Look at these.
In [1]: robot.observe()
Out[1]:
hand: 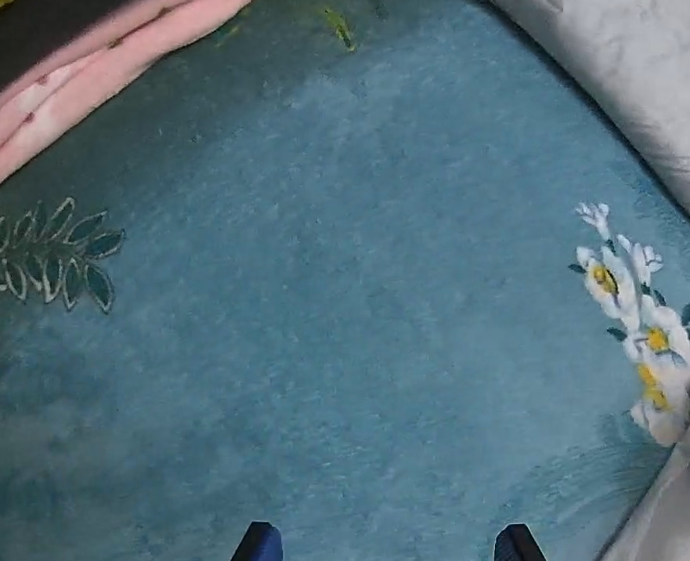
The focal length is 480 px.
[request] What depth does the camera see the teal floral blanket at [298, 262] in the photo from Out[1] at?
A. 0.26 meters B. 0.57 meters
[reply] A. 0.26 meters
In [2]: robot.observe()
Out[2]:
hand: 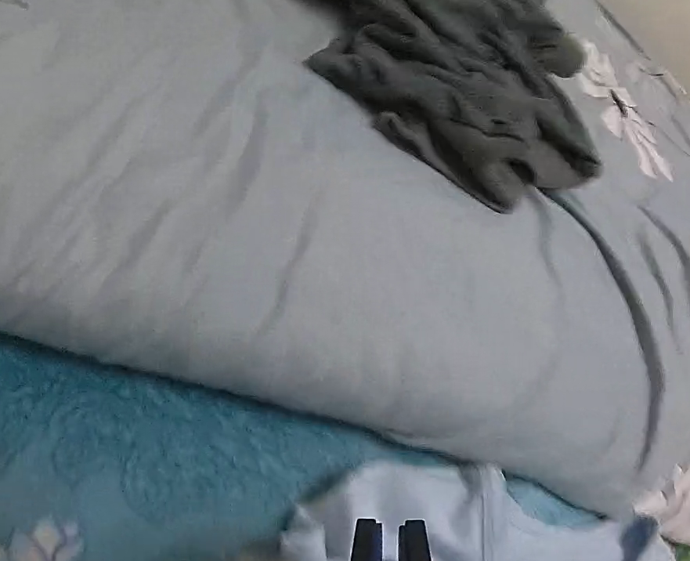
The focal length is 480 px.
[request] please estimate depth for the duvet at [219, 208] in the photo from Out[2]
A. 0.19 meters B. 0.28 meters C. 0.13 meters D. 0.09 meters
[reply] A. 0.19 meters
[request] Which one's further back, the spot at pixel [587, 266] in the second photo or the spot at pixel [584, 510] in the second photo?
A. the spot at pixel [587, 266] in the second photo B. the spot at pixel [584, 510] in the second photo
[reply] A. the spot at pixel [587, 266] in the second photo
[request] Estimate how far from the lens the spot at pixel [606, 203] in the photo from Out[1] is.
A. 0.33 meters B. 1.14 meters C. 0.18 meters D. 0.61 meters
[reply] A. 0.33 meters
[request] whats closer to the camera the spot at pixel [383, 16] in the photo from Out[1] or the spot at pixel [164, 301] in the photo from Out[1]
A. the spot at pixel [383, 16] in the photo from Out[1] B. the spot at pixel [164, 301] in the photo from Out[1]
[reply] B. the spot at pixel [164, 301] in the photo from Out[1]
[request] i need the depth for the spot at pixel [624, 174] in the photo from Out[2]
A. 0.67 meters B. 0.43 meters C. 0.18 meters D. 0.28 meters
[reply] B. 0.43 meters
